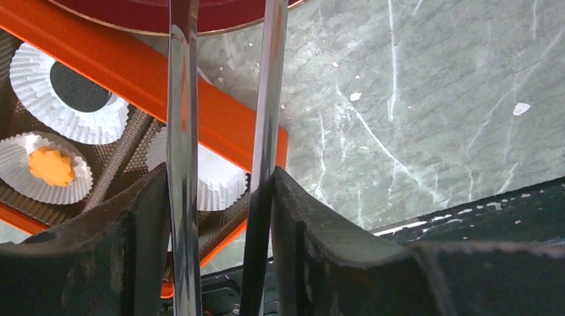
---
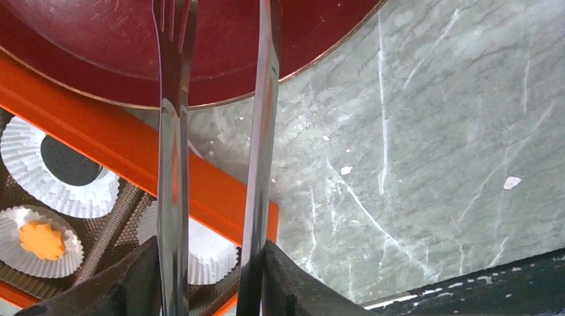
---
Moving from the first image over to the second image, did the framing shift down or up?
up

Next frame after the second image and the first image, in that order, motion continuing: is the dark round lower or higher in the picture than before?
higher

